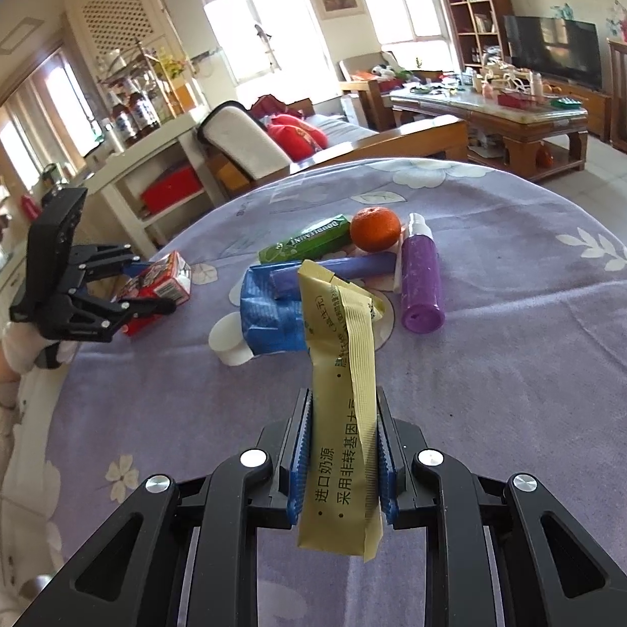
Question: how far the yellow wrapper at (343,401) from the orange at (375,229)
(Unit: centimeters) Number only.
Answer: 15.2

Question: open gripper how much for the orange at (375,229)? (Unit: centimeters) Number only.
Answer: 3.9

Question: I'm wondering how far the purple tube at (364,265) is from the purple cloth at (537,365). (Unit: centimeters) Number only.
Answer: 13.2

Question: Estimate depth: the yellow wrapper at (343,401). (Unit: centimeters) Number only.
Answer: 11.1

